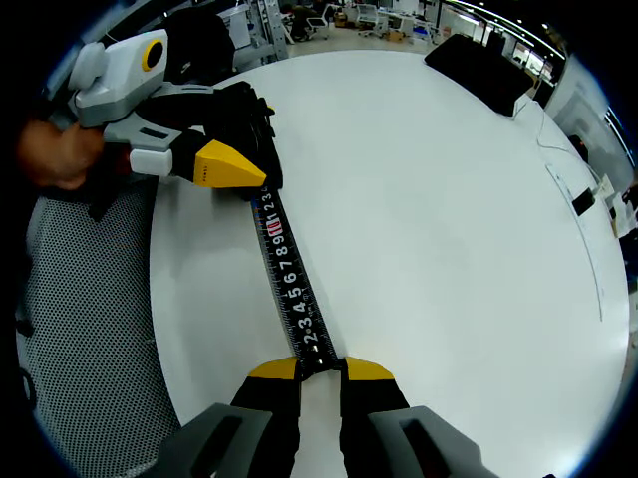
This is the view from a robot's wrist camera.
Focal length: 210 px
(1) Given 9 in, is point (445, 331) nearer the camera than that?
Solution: yes
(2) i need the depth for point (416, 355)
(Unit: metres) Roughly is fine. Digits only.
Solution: 0.12
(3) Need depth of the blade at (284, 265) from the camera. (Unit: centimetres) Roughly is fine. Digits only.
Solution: 12
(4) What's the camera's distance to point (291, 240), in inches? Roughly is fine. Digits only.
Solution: 5
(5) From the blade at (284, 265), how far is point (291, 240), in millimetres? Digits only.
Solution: 17
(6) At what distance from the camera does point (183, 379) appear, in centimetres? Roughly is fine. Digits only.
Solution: 12
